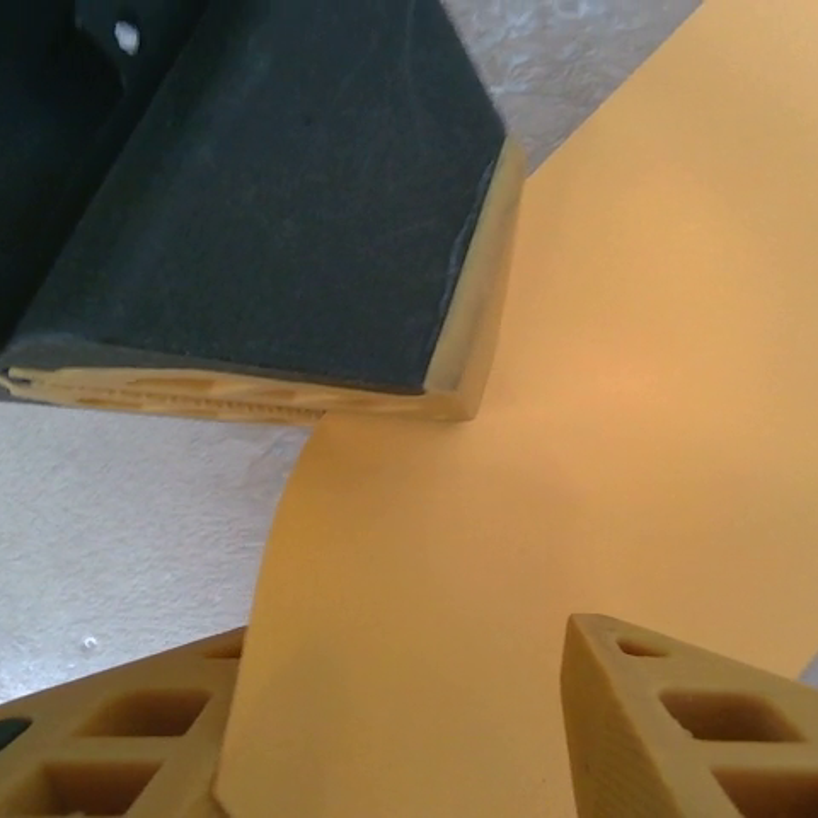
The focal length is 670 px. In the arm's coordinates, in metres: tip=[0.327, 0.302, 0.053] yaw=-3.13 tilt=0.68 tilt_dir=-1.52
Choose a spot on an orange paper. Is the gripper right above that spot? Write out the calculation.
Orange paper: pixel (733, 401)
Where the gripper would land: (442, 625)
Offset right in the picture ≈ 0.057 m
Offset up in the picture ≈ 0.042 m
Picture right, in the arm's axes = (cos(yaw), sin(yaw)) = (cos(-3.13), sin(-3.13)) = (-1.000, -0.012)
Picture up, in the arm's axes = (-sin(yaw), cos(yaw)) = (0.012, -1.000)
Move = offset right × picture right + offset up × picture up = 0.057 × (-1.000, -0.012) + 0.042 × (0.012, -1.000) = (-0.056, -0.043) m
New position = tip + move = (0.327, 0.302) + (-0.056, -0.043) = (0.271, 0.259) m
Length of the move = √((-0.056)² + (-0.043)²) = 0.071 m
Lined up (within 0.02 m)? 0.071 ≥ 0.02, so no
